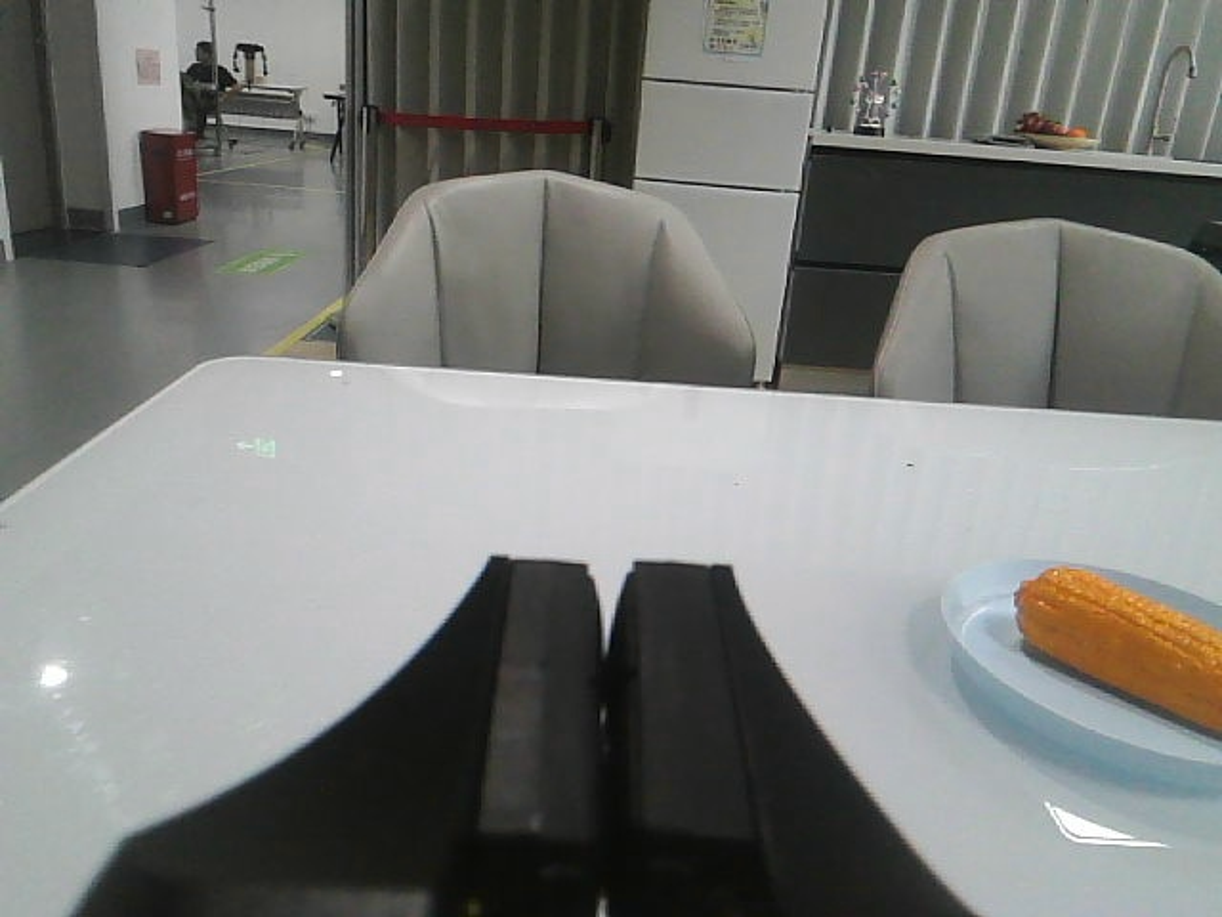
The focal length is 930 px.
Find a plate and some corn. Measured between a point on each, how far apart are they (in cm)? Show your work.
Plate: at (1089, 721), depth ~ 44.8 cm
Corn: at (1110, 631), depth ~ 46.9 cm
Offset in the image plane ~ 4.3 cm
Depth offset = 46.9 - 44.8 = 2.1 cm
Distance = sqrt(offset in the image plane**2 + depth offset**2) = sqrt(4.3**2 + 2.1**2) = 4.8 cm
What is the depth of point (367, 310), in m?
1.05
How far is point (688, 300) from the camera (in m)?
1.12
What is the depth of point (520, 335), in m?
1.17
